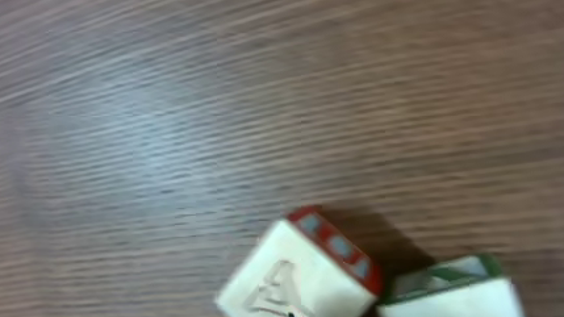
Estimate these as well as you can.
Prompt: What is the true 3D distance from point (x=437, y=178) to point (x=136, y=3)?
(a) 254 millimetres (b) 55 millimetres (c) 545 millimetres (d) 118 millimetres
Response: d

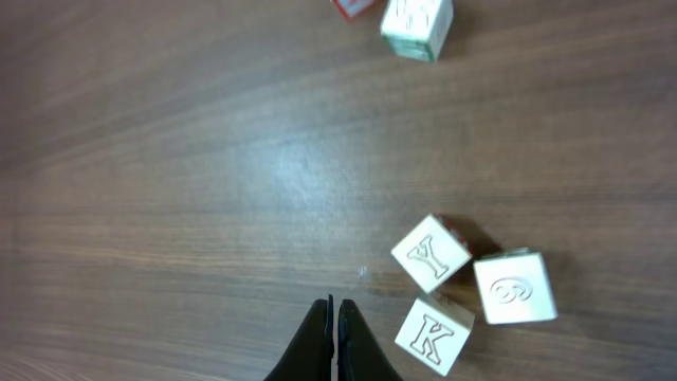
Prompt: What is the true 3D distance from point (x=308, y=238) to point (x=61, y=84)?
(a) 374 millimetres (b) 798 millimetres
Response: a

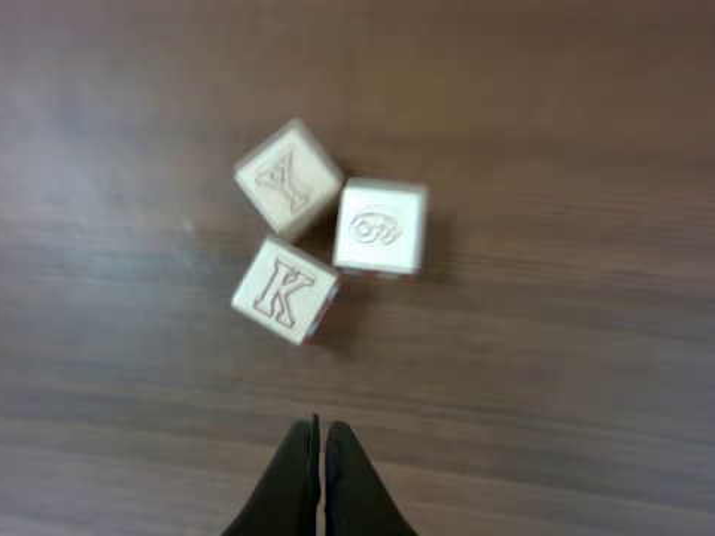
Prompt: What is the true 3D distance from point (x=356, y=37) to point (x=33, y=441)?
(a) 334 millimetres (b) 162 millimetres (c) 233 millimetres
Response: c

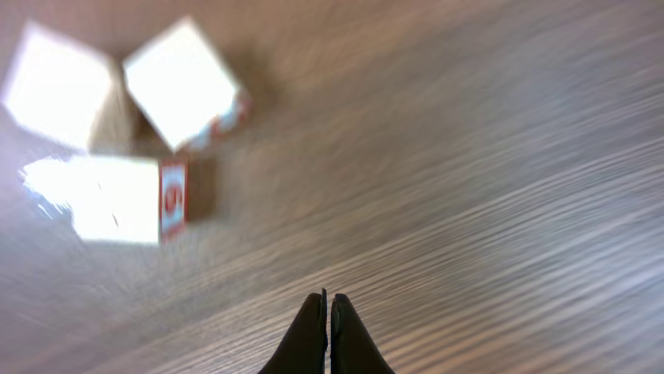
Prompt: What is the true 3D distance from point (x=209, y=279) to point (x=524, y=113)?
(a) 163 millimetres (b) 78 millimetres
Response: a

